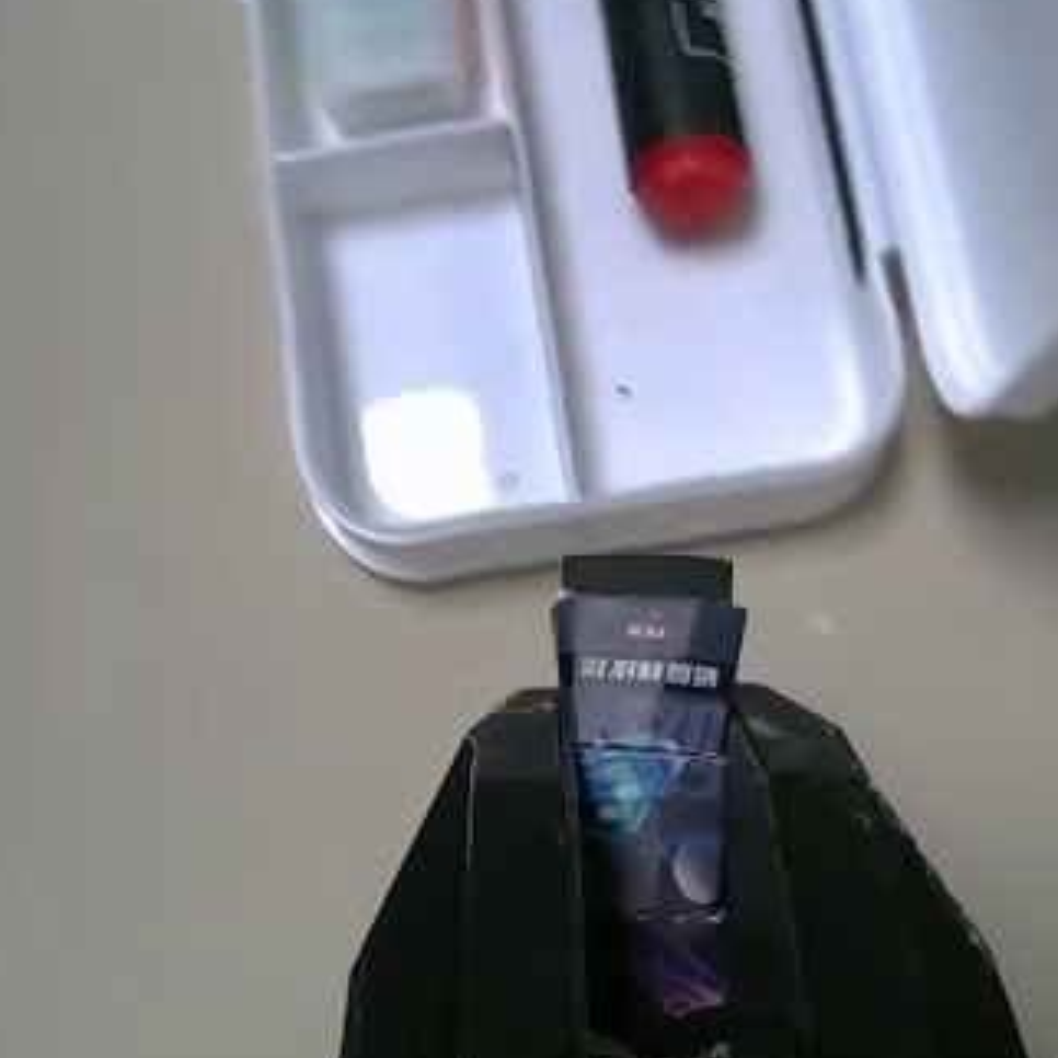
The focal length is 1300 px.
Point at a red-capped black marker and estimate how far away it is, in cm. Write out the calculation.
Position in the image: (678, 110)
Endpoints: (613, 57), (723, 40)
Size in the image = √((723 - 613)² + (57 - 40)²) = 111 px
Physical size ≈ 1.7 cm
Depth = focal length · physical size / size in the image = 1300 · 1.7 / 111 = 19.9 cm
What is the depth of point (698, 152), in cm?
18.7
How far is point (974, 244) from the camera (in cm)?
17.2
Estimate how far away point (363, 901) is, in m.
0.183
